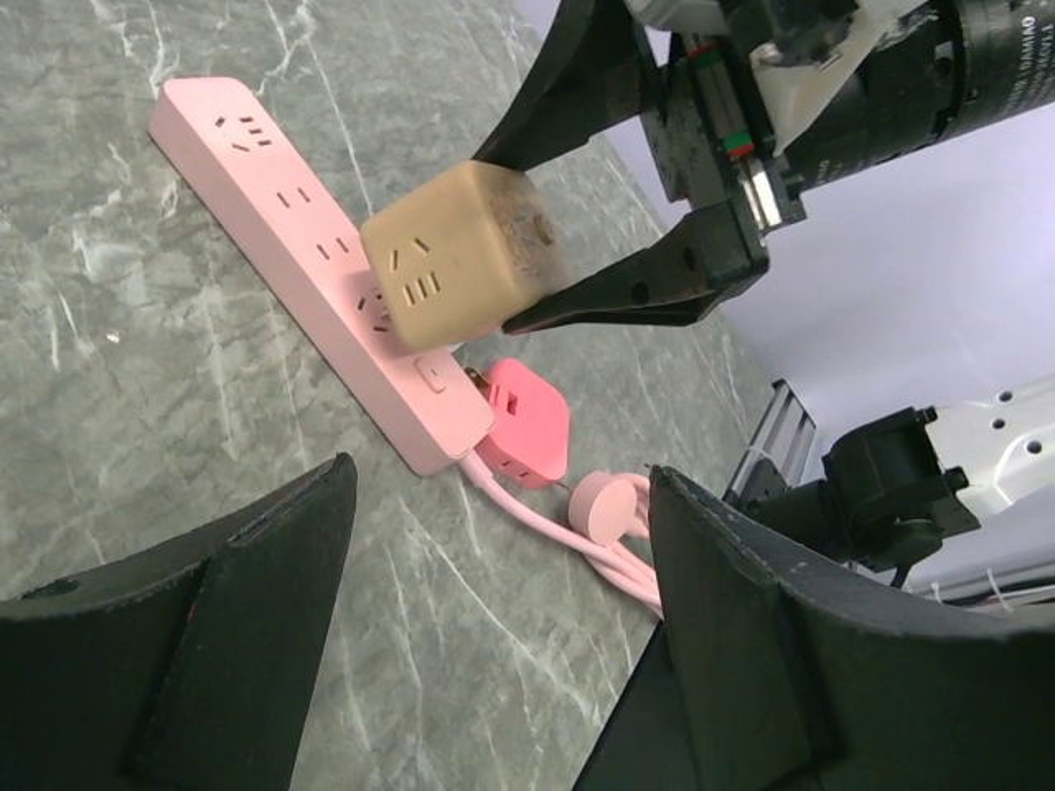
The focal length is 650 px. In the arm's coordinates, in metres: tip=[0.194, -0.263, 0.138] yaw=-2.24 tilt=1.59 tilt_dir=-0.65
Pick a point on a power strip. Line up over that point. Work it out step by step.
Power strip: at (218, 135)
Going straight down, the gripper lands at: (260, 626)
Gap right in the image ≈ -0.089 m
Gap up in the image ≈ 0.176 m
Image right, in the arm's axes = (cos(yaw), sin(yaw)) = (cos(-2.24), sin(-2.24)) = (-0.620, -0.784)
Image up, in the arm's axes = (-sin(yaw), cos(yaw)) = (0.784, -0.620)
Move = gap right × image right + gap up × image up = -0.089 × (-0.620, -0.784) + 0.176 × (0.784, -0.620) = (0.193, -0.039) m
Target = tip + move = (0.194, -0.263) + (0.193, -0.039) = (0.387, -0.302) m
Distance to move = √(0.193² + (-0.039)²) = 0.197 m
Lined up before the move (within 0.02 m)? 0.197 ≥ 0.02, so no
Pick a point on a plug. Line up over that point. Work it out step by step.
Plug: at (464, 254)
Going straight down, the gripper lands at: (260, 626)
Gap right in the image ≈ -0.002 m
Gap up in the image ≈ 0.107 m
Image right, in the arm's axes = (cos(yaw), sin(yaw)) = (cos(-2.24), sin(-2.24)) = (-0.620, -0.784)
Image up, in the arm's axes = (-sin(yaw), cos(yaw)) = (0.784, -0.620)
Move = gap right × image right + gap up × image up = -0.002 × (-0.620, -0.784) + 0.107 × (0.784, -0.620) = (0.085, -0.065) m
Target = tip + move = (0.194, -0.263) + (0.085, -0.065) = (0.279, -0.328) m
Distance to move = √(0.085² + (-0.065)²) = 0.107 m
Lined up before the move (within 0.02 m)? 0.107 ≥ 0.02, so no
